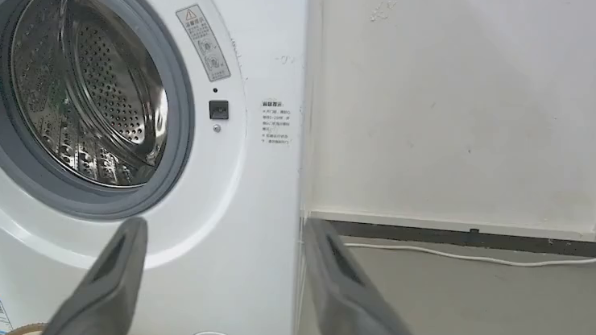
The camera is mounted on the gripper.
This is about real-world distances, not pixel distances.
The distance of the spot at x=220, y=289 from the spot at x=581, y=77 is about 84.4cm.
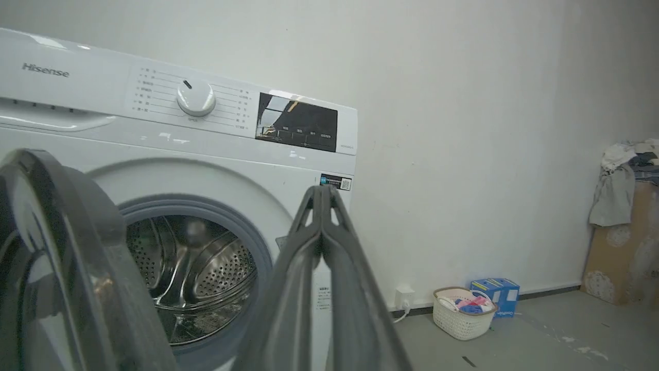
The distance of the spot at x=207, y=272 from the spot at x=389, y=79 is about 104.1cm.
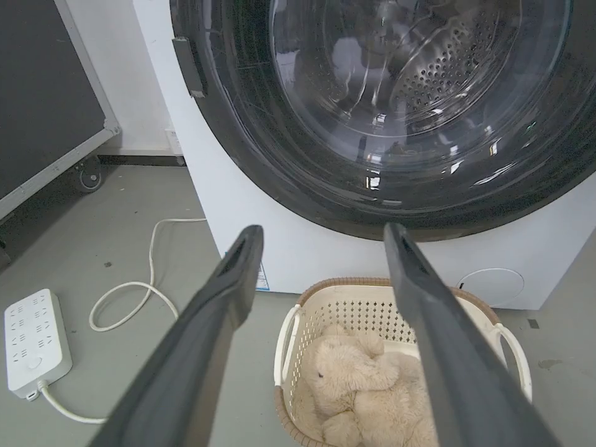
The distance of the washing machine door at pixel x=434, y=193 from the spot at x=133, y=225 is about 87.6cm.
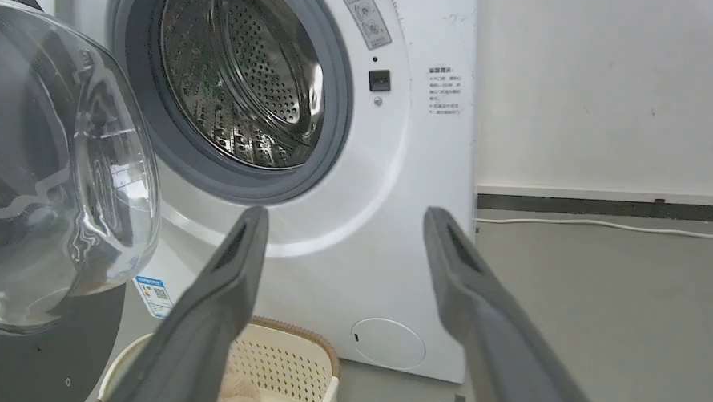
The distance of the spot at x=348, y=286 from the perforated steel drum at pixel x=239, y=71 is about 56.1cm.
